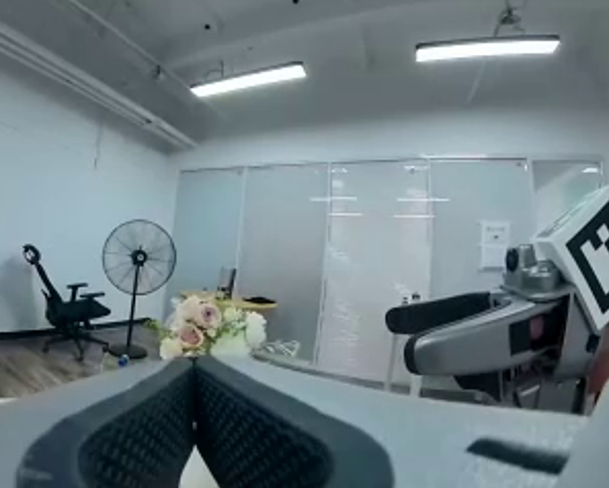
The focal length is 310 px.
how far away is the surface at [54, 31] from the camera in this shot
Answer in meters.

2.018

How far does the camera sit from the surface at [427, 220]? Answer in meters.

3.599

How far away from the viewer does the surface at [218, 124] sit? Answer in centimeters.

423.2

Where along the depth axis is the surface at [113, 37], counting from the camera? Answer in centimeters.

241.9

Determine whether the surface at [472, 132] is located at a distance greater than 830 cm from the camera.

nope

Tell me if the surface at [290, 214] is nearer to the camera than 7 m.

yep

